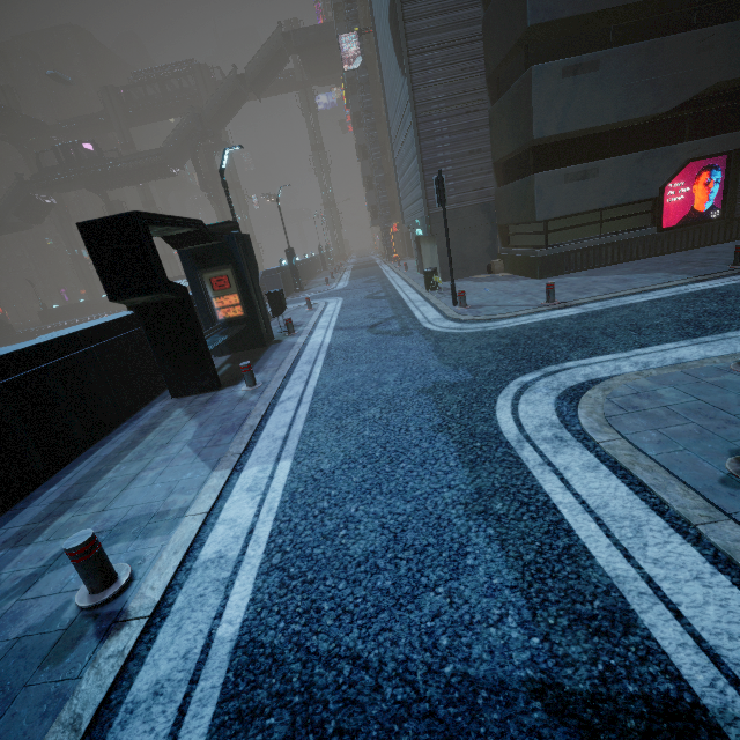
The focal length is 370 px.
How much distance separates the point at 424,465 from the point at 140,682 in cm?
304

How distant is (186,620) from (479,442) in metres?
3.43

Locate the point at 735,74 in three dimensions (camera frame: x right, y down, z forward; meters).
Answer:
(11.44, -9.23, 11.56)

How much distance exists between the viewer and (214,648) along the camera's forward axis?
273 cm

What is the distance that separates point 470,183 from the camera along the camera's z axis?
16016 millimetres

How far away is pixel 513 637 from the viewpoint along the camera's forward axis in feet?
7.88

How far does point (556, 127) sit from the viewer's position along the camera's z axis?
1192 centimetres

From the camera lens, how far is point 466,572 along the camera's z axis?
291 cm

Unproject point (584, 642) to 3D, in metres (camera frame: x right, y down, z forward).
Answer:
(1.33, 1.69, 2.30)

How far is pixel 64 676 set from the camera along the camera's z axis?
108 inches

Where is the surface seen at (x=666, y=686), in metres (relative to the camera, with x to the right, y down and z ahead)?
(1.62, 1.73, 2.02)

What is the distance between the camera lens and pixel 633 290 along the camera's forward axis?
9.66m

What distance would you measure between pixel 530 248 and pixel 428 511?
1386 cm

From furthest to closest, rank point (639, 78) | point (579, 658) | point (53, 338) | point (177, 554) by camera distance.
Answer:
1. point (639, 78)
2. point (53, 338)
3. point (177, 554)
4. point (579, 658)

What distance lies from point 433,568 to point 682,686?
155 centimetres

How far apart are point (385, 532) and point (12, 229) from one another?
75.3 meters

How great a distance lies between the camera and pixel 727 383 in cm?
464

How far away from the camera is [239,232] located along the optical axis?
477 inches

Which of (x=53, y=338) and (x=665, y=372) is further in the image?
(x=53, y=338)

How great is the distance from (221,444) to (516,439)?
4.37 meters

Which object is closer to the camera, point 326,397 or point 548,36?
point 326,397

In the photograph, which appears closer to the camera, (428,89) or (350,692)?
(350,692)

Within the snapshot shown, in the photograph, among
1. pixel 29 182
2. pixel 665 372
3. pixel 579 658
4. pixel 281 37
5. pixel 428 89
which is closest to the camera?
pixel 579 658
